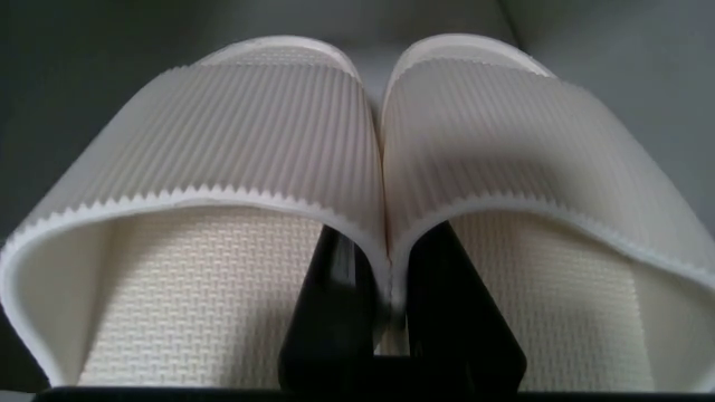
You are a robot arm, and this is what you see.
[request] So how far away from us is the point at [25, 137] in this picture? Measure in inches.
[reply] 7.6
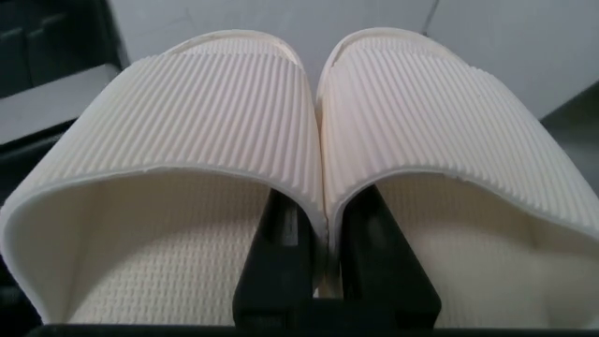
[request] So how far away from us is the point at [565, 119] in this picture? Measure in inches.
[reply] 19.5
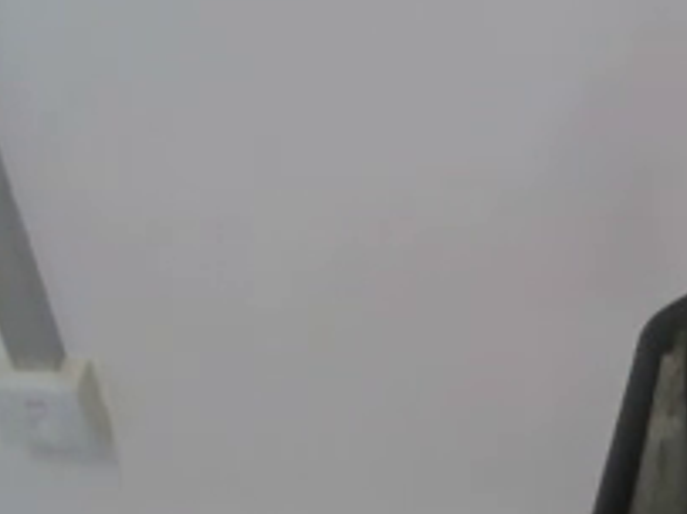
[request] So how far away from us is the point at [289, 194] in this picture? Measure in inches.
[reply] 33.1
